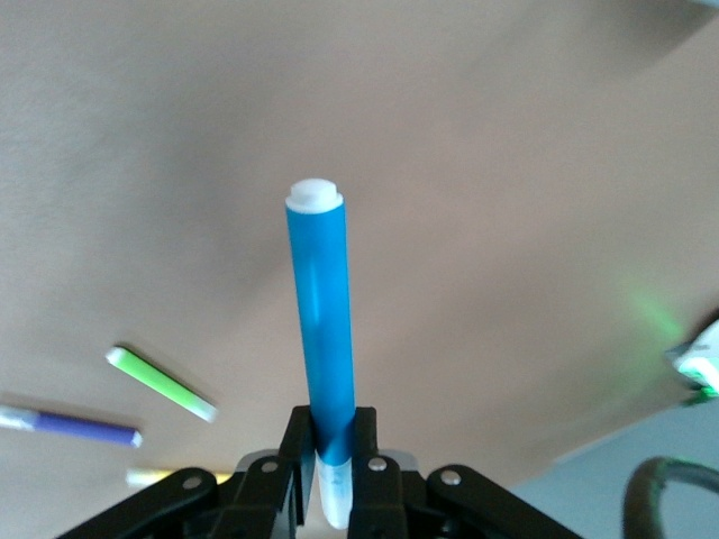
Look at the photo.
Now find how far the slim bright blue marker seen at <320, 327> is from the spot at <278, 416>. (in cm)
Somewhere around 41.6 cm.
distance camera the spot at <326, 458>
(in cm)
15.0 cm or so.
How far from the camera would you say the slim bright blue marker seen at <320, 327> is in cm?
The camera is 12.1 cm from the slim bright blue marker seen at <320, 327>.
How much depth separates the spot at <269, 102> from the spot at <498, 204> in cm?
8.2 cm behind.
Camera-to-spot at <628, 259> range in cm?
Somewhere near 41.4 cm.
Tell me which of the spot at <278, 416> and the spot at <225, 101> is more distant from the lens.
I'd go with the spot at <278, 416>.
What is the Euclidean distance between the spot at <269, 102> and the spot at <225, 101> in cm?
That's roughly 2.5 cm.
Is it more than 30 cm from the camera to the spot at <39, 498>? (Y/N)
Y.
